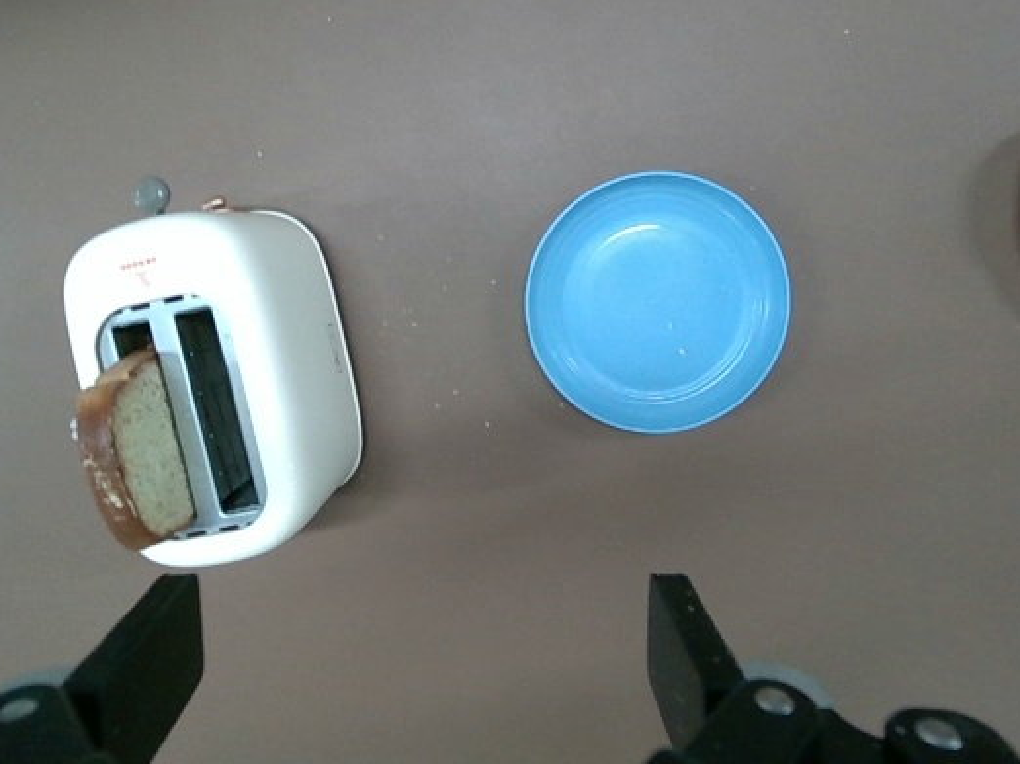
Answer right or left: where is the toaster @ [227, 290] relative to the blue plate @ [657, 286] in the photo?
=> left
Check this for me: is the blue plate @ [657, 286] wider than 6 inches?
=> yep
